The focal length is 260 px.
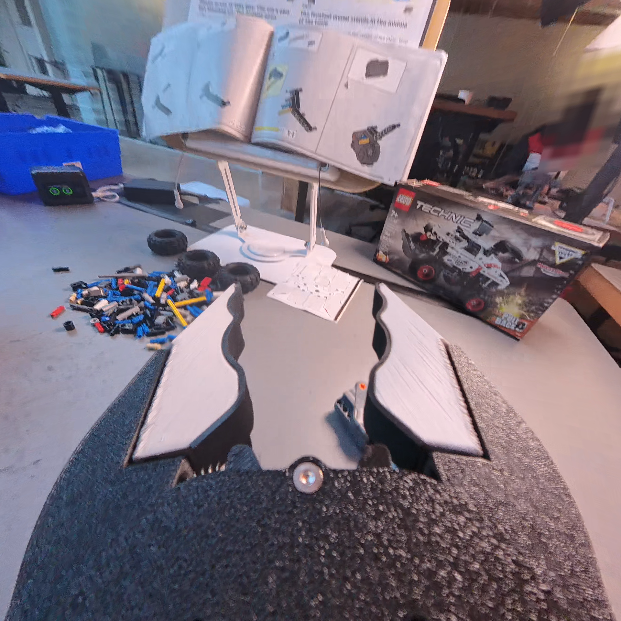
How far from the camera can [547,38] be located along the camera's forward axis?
2398 mm

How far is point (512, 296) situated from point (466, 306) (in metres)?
0.059

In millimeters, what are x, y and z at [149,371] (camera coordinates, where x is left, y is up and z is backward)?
(50, -19, -81)

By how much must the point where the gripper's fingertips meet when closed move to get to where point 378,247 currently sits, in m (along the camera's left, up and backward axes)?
(-0.125, 0.101, -0.327)

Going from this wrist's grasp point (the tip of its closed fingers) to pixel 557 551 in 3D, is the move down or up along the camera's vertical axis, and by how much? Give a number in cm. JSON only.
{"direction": "down", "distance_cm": 5.7}

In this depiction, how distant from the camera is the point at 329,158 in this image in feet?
0.955

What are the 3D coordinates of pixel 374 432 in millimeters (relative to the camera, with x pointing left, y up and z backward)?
(-18, -35, -75)

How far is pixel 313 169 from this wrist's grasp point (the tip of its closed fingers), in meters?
0.210

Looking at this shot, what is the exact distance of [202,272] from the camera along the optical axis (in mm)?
357

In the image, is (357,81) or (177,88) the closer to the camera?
(357,81)

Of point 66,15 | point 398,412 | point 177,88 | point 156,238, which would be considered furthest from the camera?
point 66,15

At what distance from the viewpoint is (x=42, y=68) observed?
4.356m

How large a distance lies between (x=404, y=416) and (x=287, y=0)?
445 mm

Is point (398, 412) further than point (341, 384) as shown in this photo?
No

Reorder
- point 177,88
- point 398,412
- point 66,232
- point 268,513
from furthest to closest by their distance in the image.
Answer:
point 66,232
point 177,88
point 398,412
point 268,513

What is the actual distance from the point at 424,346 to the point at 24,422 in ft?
0.919

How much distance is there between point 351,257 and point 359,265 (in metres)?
0.032

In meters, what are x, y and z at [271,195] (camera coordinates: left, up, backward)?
(0.474, 1.414, -3.195)

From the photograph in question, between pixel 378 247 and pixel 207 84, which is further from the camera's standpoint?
pixel 378 247

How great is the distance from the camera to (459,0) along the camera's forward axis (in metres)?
2.482

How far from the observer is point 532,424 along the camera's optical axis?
0.257 meters

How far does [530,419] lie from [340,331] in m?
0.212

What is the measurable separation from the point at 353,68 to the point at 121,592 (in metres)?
0.393

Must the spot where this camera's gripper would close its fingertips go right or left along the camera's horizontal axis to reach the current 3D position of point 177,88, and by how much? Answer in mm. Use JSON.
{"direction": "left", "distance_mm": 166}

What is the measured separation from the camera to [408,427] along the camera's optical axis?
65 millimetres

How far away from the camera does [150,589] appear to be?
3.9cm

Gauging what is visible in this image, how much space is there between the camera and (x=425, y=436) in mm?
63
